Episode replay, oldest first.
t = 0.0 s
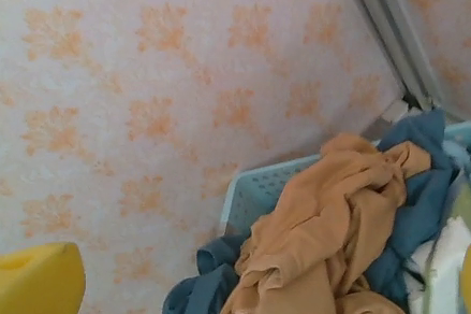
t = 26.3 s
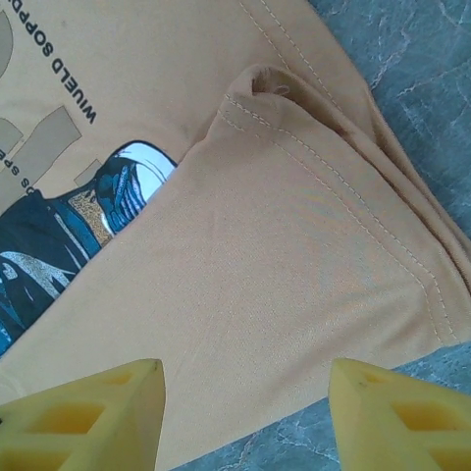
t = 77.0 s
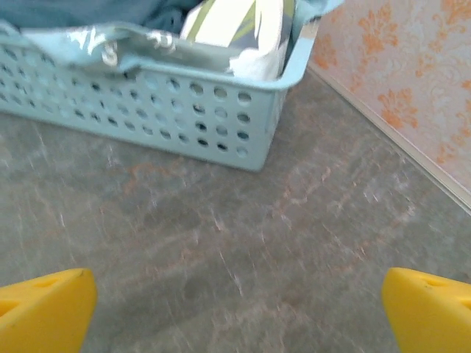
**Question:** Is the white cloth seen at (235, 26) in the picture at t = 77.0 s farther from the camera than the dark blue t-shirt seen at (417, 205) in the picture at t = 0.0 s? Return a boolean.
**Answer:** false

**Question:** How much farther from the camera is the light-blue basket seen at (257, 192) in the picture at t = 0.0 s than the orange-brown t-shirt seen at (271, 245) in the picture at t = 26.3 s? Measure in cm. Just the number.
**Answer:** 34.9

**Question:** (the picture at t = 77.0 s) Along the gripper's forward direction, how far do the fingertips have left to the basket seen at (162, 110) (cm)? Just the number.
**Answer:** 12.4

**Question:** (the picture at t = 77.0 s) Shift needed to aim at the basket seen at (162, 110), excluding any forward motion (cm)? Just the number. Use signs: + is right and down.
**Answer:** (-5.2, -2.6)

